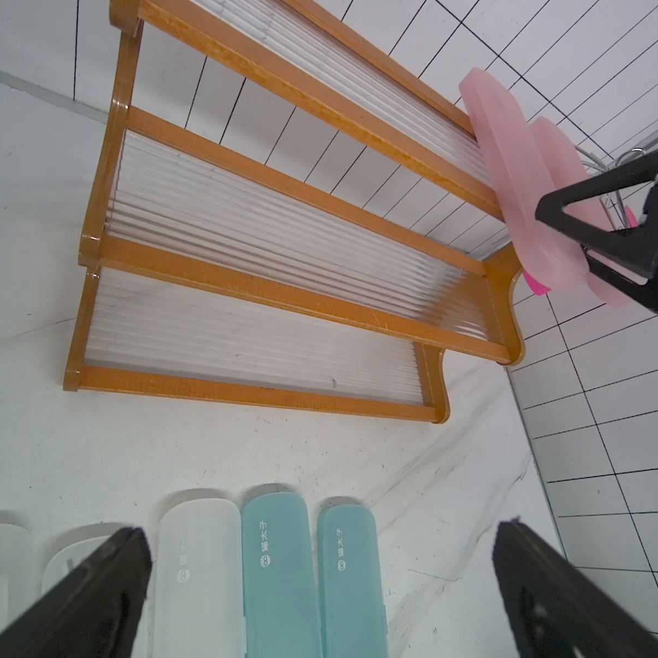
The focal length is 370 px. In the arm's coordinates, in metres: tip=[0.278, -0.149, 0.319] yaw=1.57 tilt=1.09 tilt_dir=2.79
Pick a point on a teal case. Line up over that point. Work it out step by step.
Teal case: at (283, 634)
Where the gripper would land: (114, 548)
Gap right in the image ≈ 0.165 m
Gap up in the image ≈ -0.067 m
Image right, in the arm's axes = (cos(yaw), sin(yaw)) = (cos(1.57), sin(1.57)) = (0.001, 1.000)
Image up, in the arm's axes = (-sin(yaw), cos(yaw)) = (-1.000, 0.001)
Move = gap right * image right + gap up * image up = 0.165 * (0.001, 1.000) + (-0.067) * (-1.000, 0.001) = (0.067, 0.165) m
Target = tip + move = (0.278, -0.149) + (0.067, 0.165) = (0.345, 0.016) m
Length of the move = sqrt(0.067^2 + 0.165^2) = 0.178 m
Already lined up (within 0.02 m)? 0.178 >= 0.02, so no
